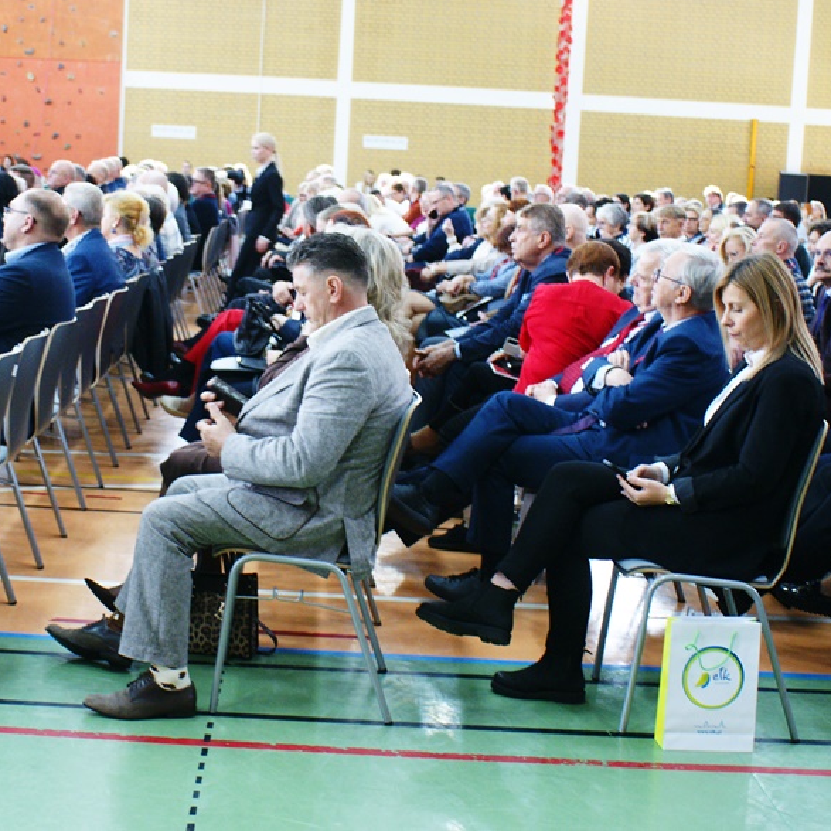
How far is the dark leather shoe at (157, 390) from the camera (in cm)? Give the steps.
Edges: (133, 386), (183, 386)
Physical span parallel to the image plane ≈ 26.6 cm
Span in the image = 183 - 133 = 50 px
Focal length ≈ 1650 px
Distance from the camera = focal length · physical span / span in the image = 1650 · 26.6 / 50 = 877.8 cm
